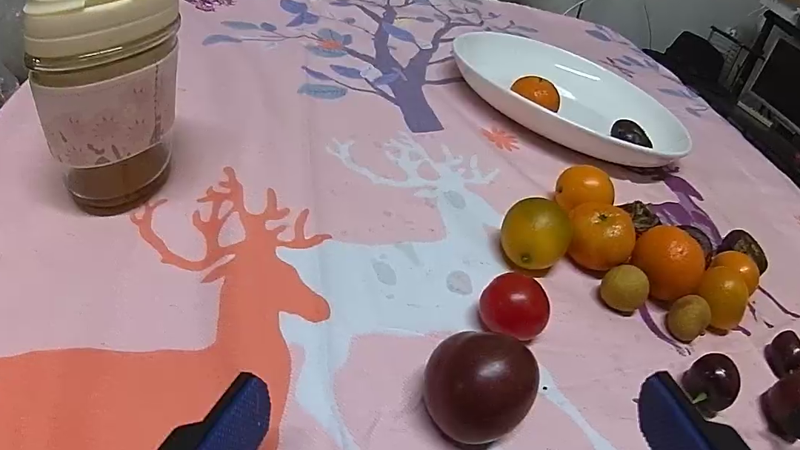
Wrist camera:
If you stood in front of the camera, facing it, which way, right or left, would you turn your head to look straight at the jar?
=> right
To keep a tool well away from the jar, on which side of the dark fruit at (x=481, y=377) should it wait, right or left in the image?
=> right
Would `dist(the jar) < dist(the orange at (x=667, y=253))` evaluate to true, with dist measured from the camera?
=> yes
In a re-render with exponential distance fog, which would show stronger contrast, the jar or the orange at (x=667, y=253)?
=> the jar
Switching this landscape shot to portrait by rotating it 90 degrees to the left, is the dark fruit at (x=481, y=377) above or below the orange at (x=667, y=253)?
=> below
